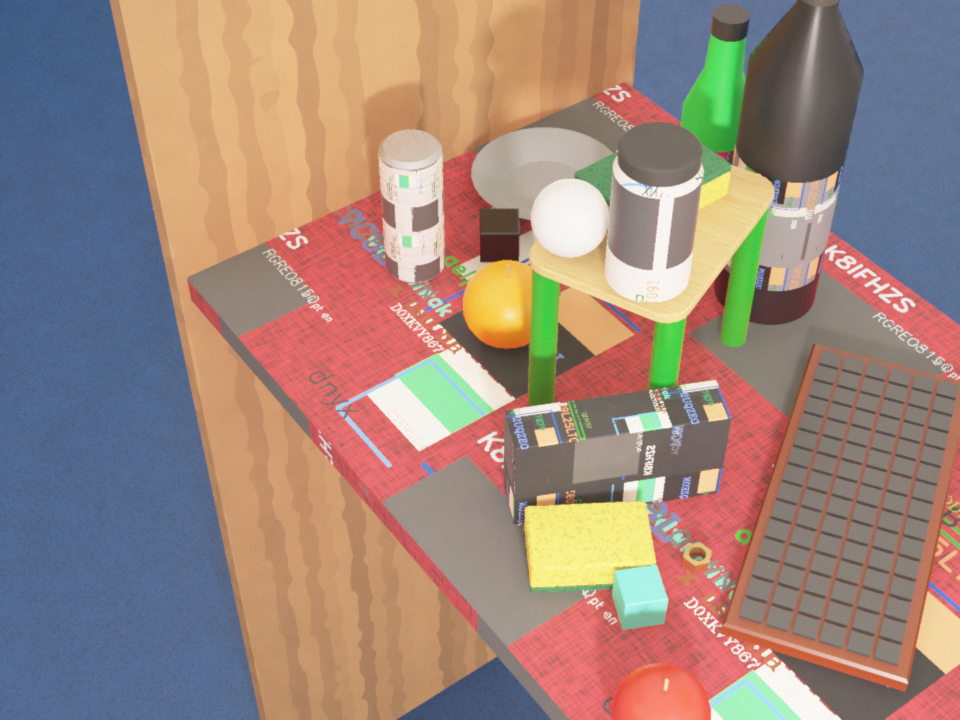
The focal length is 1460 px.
Can you tell how far the block located at x=639, y=597 is from the camera, in inches?
40.2
Which is the far one, the sponge located at x=585, y=544 or the cube located at x=499, y=235?
cube
how far between the ball located at x=570, y=218 and the sponge located at x=585, y=544
(in inches)
9.2
please estimate depth for the surface at x=439, y=222
(in inches)
49.5
How far do you reckon the cube located at x=499, y=235 is from the surface at x=563, y=307, in inches?
3.4
What is the depth value of the ball located at x=570, y=218, in inches?
40.7
Would you say the surface at x=820, y=214 is behind the surface at x=62, y=83, depth-wise, from the camera's view? Answer yes or no.
No
depth from camera for the surface at x=745, y=561
(in inches)
41.9
